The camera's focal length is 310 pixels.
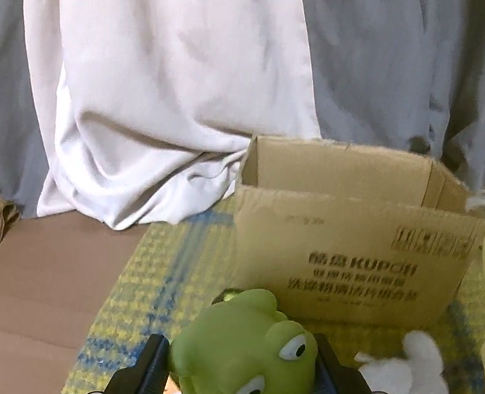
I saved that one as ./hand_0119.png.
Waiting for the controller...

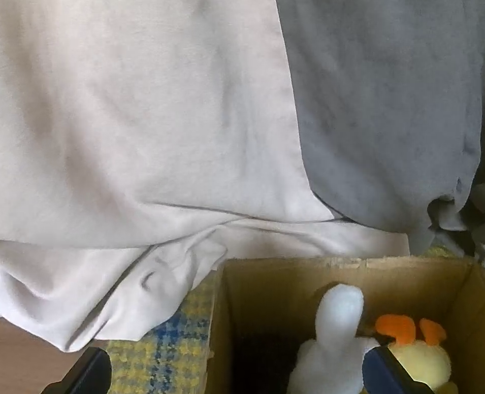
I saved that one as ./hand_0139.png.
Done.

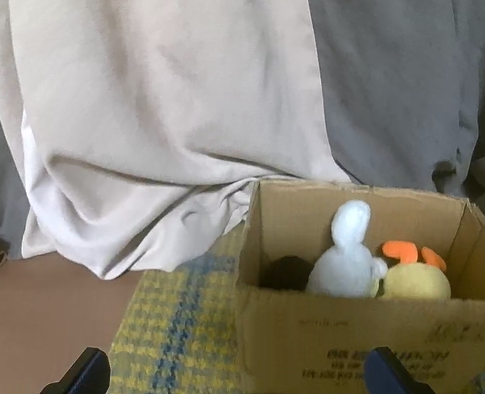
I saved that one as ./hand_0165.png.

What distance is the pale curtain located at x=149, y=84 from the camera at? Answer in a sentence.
Judging by eye, the pale curtain located at x=149, y=84 is 36.1 cm from the camera.
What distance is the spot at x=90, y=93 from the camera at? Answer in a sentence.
The camera sees the spot at x=90, y=93 at a depth of 29.3 cm.
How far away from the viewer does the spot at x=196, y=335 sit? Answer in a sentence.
The z-distance from the camera to the spot at x=196, y=335 is 32.6 cm.
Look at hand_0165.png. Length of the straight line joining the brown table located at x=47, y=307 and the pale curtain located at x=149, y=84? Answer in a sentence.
The direct distance between the brown table located at x=47, y=307 and the pale curtain located at x=149, y=84 works out to 34.0 cm.
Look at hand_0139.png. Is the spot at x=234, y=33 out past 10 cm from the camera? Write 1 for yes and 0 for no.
1
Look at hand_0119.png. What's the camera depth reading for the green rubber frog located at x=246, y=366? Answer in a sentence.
The camera is separated from the green rubber frog located at x=246, y=366 by 8.1 cm.
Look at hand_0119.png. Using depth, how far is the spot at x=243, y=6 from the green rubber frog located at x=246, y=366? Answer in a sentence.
In the real scene, the spot at x=243, y=6 and the green rubber frog located at x=246, y=366 are separated by 43.2 cm, point to point.
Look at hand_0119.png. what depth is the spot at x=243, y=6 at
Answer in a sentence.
The scene depth at the spot at x=243, y=6 is 37.6 cm.
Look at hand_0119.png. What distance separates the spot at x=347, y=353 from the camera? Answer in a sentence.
The z-distance from the camera to the spot at x=347, y=353 is 27.6 cm.
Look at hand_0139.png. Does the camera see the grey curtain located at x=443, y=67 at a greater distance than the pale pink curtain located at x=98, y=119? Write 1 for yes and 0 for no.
0
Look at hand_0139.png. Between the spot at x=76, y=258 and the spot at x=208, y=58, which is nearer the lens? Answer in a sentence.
Of the spot at x=208, y=58 and the spot at x=76, y=258, the camera is closer to the spot at x=208, y=58.
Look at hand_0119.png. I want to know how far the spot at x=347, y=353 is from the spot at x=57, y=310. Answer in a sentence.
Taking depth into account, the spot at x=347, y=353 and the spot at x=57, y=310 are 35.3 cm apart.
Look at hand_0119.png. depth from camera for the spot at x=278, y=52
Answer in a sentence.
Relative to the camera, the spot at x=278, y=52 sits at a depth of 46.5 cm.
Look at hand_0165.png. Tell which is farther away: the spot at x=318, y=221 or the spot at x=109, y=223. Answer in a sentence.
Comparing the spot at x=318, y=221 with the spot at x=109, y=223, the object at greater depth is the spot at x=109, y=223.
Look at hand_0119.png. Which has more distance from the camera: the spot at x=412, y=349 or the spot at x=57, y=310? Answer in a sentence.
As for the spot at x=57, y=310 and the spot at x=412, y=349, the farther away is the spot at x=57, y=310.
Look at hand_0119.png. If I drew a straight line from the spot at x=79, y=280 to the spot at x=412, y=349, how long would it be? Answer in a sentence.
The 3D distance between the spot at x=79, y=280 and the spot at x=412, y=349 comes to 41.7 cm.
